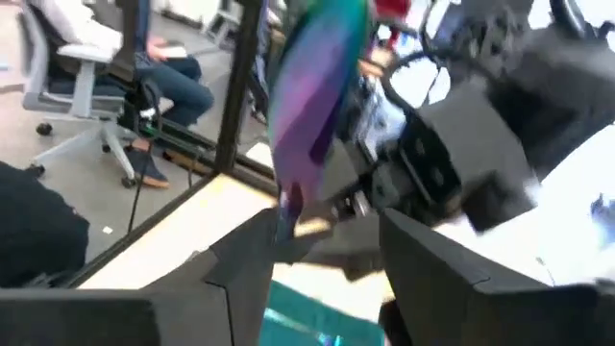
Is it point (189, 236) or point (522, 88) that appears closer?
point (522, 88)

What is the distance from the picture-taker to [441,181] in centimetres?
16.3

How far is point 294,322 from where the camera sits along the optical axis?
0.422 metres

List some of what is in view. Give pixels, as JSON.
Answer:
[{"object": "cutlery", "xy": [312, 125]}]

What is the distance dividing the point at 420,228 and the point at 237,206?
22.45 inches

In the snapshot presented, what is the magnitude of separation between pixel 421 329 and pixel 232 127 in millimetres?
609

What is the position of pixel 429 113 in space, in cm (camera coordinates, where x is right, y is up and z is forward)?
(6.2, 3.1, 15.9)

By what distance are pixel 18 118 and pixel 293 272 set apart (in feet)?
6.304

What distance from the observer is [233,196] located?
650mm

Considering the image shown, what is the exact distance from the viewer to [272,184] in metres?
0.700

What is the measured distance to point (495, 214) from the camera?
7.01 inches

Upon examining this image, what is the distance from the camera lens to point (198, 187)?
2.105 ft

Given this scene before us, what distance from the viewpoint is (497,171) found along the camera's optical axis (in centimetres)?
15.5

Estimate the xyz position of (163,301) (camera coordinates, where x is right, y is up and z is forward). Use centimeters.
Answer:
(-1.7, -1.5, 3.8)

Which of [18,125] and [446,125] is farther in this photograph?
[18,125]

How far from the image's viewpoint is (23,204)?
1.823ft

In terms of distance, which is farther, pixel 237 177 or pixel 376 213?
pixel 237 177
